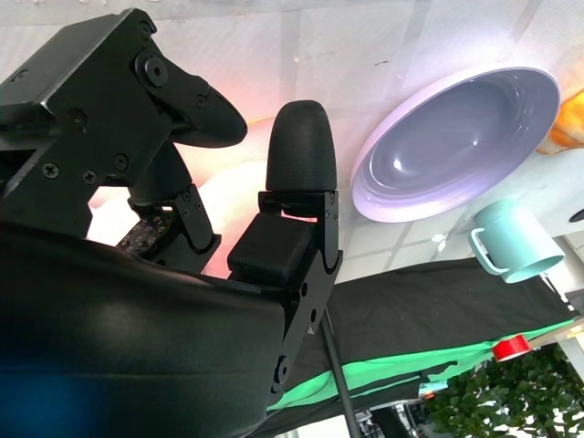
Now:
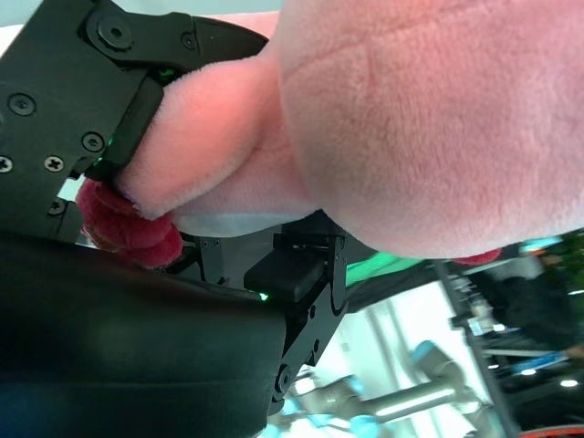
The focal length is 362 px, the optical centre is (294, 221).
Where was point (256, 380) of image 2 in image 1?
on the gripper
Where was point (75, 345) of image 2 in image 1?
on the gripper
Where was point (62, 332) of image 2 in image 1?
on the gripper
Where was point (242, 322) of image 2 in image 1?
on the gripper
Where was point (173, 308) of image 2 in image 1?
on the gripper
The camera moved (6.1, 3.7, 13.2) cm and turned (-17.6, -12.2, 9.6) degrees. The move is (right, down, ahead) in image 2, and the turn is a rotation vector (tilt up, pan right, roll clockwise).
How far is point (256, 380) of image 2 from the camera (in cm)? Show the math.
Same point in image 1: it moves with the camera, so can't triangulate
Depth by eye ≈ 8.3 cm
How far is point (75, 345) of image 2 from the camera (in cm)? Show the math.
Same point in image 1: it moves with the camera, so can't triangulate
Depth by eye ≈ 5.5 cm
